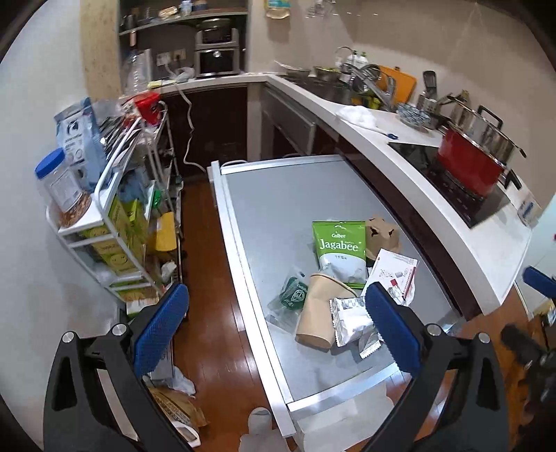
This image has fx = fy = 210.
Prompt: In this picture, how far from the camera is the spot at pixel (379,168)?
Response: ~43.7 centimetres

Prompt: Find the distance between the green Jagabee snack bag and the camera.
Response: ~34.6 centimetres

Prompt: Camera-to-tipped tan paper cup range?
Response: ~25.8 centimetres

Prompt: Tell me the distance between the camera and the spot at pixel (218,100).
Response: ~112.0 centimetres

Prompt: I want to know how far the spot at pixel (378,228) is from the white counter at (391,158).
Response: ~17.2 centimetres

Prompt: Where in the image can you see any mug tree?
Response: Not visible

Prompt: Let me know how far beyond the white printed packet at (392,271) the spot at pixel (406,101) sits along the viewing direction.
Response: ~49.8 centimetres

